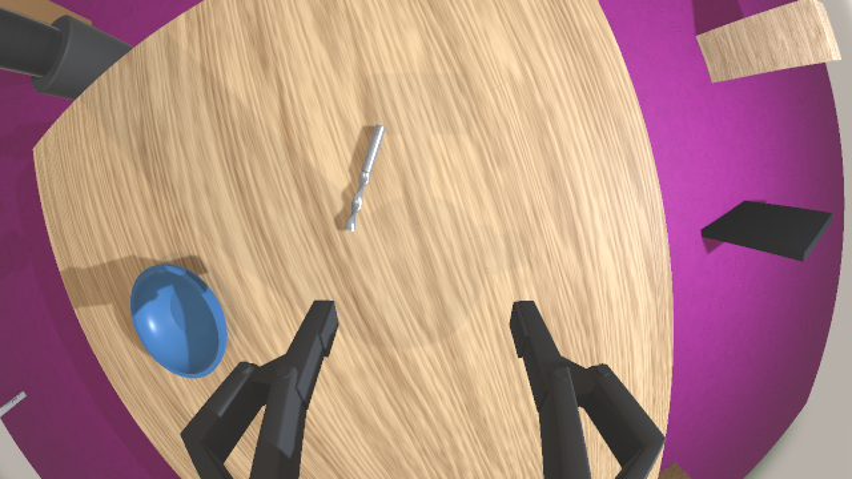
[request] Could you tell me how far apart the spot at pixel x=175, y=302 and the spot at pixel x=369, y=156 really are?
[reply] 0.205 m
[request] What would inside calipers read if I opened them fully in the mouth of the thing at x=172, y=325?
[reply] 0.087 m
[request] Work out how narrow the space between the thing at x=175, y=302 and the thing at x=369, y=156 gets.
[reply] 0.111 m
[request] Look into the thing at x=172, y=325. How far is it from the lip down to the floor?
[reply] 0.028 m
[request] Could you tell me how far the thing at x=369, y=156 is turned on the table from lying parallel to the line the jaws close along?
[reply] 73°
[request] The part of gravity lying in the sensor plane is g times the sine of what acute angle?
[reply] 11°
